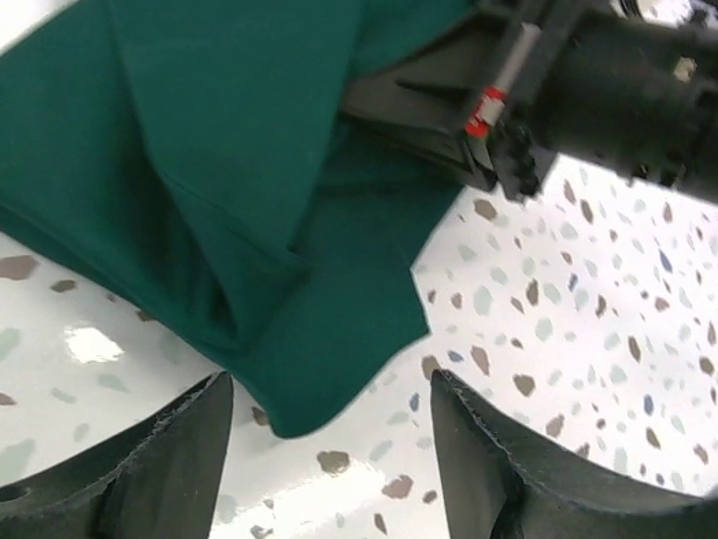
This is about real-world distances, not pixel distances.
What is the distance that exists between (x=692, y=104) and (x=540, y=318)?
0.228 meters

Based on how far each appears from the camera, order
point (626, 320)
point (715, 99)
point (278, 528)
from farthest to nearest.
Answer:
point (626, 320) > point (278, 528) > point (715, 99)

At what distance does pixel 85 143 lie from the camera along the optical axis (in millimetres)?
209

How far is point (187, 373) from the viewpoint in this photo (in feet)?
0.869

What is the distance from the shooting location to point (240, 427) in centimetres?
27.0

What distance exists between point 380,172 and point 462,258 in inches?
4.42

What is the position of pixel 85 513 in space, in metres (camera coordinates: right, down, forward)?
(-0.034, 0.030, 0.064)

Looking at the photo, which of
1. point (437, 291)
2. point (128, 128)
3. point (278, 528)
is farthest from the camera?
point (437, 291)

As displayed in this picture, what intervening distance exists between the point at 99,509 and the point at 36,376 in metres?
0.201

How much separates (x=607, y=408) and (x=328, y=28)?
1.089 feet

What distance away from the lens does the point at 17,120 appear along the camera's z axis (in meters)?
0.204

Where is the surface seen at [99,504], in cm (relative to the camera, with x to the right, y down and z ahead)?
(-3.4, 3.1, 6.8)

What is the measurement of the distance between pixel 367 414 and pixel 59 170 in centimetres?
19.8

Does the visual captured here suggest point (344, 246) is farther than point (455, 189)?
No

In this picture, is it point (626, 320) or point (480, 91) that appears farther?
point (626, 320)

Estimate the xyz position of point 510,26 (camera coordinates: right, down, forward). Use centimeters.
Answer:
(5.7, -9.2, 20.4)

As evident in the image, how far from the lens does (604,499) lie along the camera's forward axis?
2.44 inches

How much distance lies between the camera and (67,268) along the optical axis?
0.245 metres

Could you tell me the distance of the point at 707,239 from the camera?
52.4cm

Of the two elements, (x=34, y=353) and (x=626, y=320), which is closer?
(x=34, y=353)

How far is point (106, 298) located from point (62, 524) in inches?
8.54

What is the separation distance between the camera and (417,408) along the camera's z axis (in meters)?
0.321

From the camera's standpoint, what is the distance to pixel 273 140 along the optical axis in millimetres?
213
